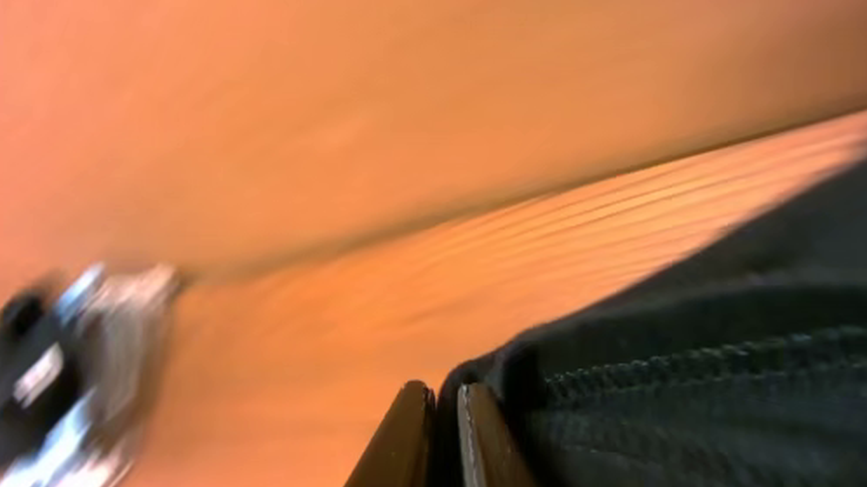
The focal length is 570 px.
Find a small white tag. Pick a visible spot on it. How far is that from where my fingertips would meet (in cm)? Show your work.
Where the fingertips would meet: pixel (443, 413), depth: about 9.5 cm
Small white tag: pixel (40, 374), depth: about 59.1 cm
Forward = object depth - fingertip depth = 59.1 - 9.5 = 49.6 cm
Right of the fingertips: about -42.5 cm
Down from the fingertips: about 14.3 cm
Total distance = sqrt(forward^2 + right^2 + down^2) = sqrt(49.6^2 + (-42.5)^2 + 14.3^2) = 66.9 cm
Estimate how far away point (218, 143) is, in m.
0.43
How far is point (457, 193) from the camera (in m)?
0.47
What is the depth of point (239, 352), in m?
0.60
